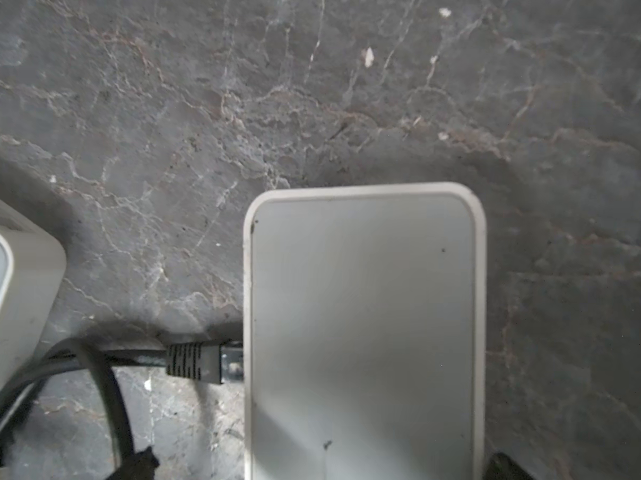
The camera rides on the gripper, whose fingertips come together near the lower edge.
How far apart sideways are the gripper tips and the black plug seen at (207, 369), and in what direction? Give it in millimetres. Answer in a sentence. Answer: The sideways correction needed to align the end effector with the black plug seen at (207, 369) is 40 millimetres left.
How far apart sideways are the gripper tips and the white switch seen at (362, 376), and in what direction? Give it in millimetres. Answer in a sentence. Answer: The sideways correction needed to align the end effector with the white switch seen at (362, 376) is 13 millimetres right.
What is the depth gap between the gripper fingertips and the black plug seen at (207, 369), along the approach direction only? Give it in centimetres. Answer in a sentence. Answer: Along the tool axis, the black plug seen at (207, 369) sits beyond the tool tip by 4 centimetres.
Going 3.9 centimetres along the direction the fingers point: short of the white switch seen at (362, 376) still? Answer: no
